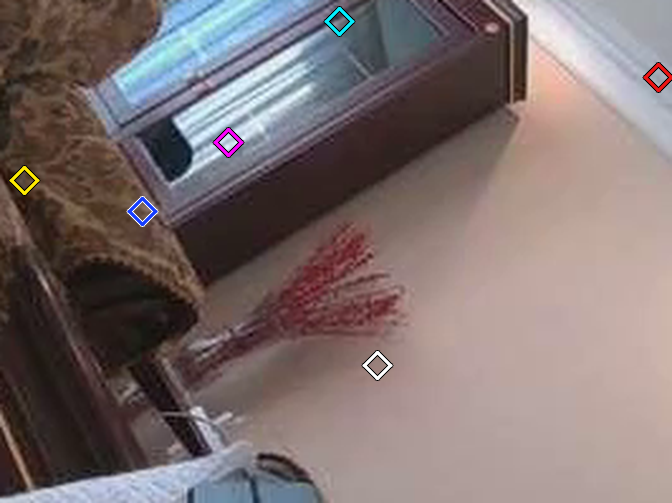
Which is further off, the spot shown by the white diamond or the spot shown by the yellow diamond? the spot shown by the white diamond
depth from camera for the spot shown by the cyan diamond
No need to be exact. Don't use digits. three hundred sixty centimetres
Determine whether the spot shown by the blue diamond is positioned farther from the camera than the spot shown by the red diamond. nope
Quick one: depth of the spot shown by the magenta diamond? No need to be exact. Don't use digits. three hundred forty-four centimetres
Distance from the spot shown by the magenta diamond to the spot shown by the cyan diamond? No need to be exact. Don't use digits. sixty-one centimetres
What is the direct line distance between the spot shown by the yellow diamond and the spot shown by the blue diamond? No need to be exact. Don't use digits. twenty-four centimetres
